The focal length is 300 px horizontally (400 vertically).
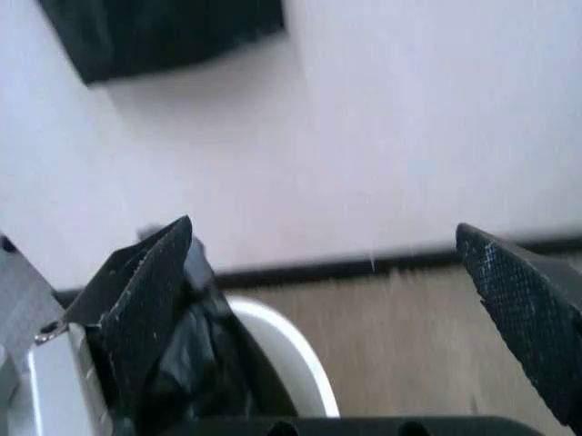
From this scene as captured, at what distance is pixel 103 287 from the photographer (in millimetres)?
77

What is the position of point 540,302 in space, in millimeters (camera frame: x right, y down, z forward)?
(68, 17, 77)

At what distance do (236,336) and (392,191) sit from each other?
1.067 ft

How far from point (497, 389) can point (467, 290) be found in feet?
0.462

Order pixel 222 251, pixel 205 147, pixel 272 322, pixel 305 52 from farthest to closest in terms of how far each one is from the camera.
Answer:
pixel 222 251 > pixel 205 147 > pixel 305 52 > pixel 272 322

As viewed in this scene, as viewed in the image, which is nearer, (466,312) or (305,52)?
(305,52)

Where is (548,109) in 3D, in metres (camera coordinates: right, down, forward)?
(0.368, -0.116, 0.409)

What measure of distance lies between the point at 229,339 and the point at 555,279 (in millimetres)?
294

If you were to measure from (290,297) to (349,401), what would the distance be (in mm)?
208

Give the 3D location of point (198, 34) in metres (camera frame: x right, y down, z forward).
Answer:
(-0.103, -0.164, 0.349)

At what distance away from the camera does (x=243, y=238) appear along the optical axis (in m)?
0.605

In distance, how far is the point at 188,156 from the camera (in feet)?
1.659

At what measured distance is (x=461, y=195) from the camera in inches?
19.71

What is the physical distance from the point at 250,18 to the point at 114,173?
1.162 feet

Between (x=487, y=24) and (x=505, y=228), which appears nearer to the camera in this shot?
(x=487, y=24)

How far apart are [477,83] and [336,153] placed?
20.6cm

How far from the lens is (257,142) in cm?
47.8

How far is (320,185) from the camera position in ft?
1.688

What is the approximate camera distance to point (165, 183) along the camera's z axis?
0.543 meters

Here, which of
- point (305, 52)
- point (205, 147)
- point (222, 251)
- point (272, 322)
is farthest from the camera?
point (222, 251)

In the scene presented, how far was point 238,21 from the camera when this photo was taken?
344mm

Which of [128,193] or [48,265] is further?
[48,265]

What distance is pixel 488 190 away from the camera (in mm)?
490
